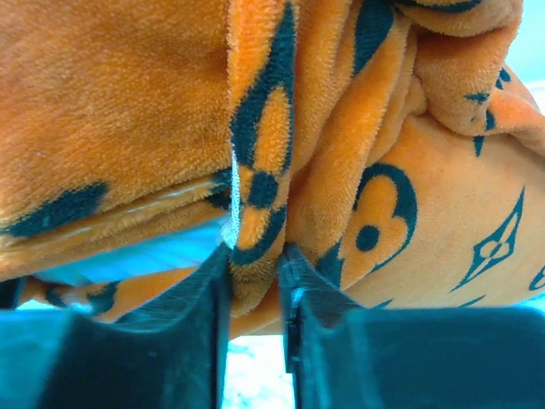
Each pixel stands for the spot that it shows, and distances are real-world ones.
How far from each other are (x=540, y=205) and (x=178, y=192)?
9.50 inches

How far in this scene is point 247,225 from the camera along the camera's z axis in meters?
0.12

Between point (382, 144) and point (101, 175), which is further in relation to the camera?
point (382, 144)

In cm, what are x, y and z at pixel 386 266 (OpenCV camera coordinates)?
(5.9, 3.2, 18.1)

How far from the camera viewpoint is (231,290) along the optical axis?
0.416 feet

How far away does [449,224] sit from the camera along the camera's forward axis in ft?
0.62

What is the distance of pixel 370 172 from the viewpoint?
0.16 metres

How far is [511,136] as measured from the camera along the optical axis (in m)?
0.20

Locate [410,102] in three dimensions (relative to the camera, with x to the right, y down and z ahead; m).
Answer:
(0.062, -0.046, 0.157)

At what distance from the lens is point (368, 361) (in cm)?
3.4

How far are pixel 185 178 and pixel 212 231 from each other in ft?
0.10

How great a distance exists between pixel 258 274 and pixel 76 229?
0.07m

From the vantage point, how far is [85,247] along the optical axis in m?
0.12

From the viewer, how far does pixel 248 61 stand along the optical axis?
10.0 centimetres

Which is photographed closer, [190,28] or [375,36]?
[190,28]

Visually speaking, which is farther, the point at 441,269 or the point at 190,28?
the point at 441,269

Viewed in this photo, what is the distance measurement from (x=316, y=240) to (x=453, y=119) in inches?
3.50

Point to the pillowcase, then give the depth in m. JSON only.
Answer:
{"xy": [257, 168], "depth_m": 0.113}
